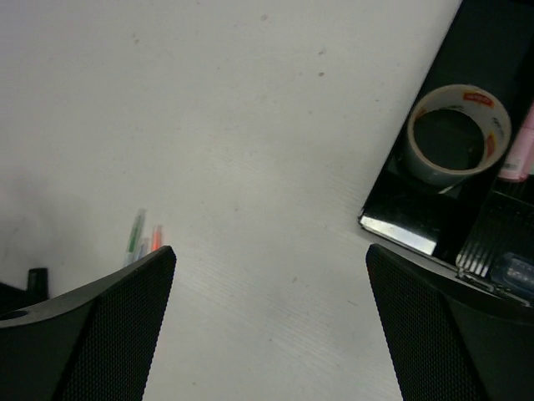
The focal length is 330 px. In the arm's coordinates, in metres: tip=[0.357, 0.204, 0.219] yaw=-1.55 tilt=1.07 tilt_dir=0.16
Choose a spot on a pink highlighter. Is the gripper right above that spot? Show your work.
Pink highlighter: at (520, 159)
Spot straight below the gripper: (323, 256)
Gap right in the image ≈ 0.179 m
Gap up in the image ≈ 0.082 m
Image right, in the arm's axes = (cos(yaw), sin(yaw)) = (cos(-1.55), sin(-1.55)) = (0.021, -1.000)
Image up, in the arm's axes = (-sin(yaw), cos(yaw)) = (1.000, 0.021)
Move = gap right × image right + gap up × image up = 0.179 × (0.021, -1.000) + 0.082 × (1.000, 0.021) = (0.086, -0.177) m
Target = tip + move = (0.357, 0.204) + (0.086, -0.177) = (0.443, 0.027) m
Distance to move = √(0.086² + (-0.177)²) = 0.197 m
Lined up (within 0.02 m)? 0.197 ≥ 0.02, so no
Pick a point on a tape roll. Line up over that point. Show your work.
Tape roll: at (477, 104)
Spot straight below the gripper: (323, 256)
Gap right in the image ≈ 0.150 m
Gap up in the image ≈ 0.137 m
Image right, in the arm's axes = (cos(yaw), sin(yaw)) = (cos(-1.55), sin(-1.55)) = (0.021, -1.000)
Image up, in the arm's axes = (-sin(yaw), cos(yaw)) = (1.000, 0.021)
Move = gap right × image right + gap up × image up = 0.150 × (0.021, -1.000) + 0.137 × (1.000, 0.021) = (0.140, -0.147) m
Target = tip + move = (0.357, 0.204) + (0.140, -0.147) = (0.497, 0.057) m
Distance to move = √(0.140² + (-0.147)²) = 0.203 m
Lined up to begin with (within 0.02 m)? 0.203 ≥ 0.02, so no
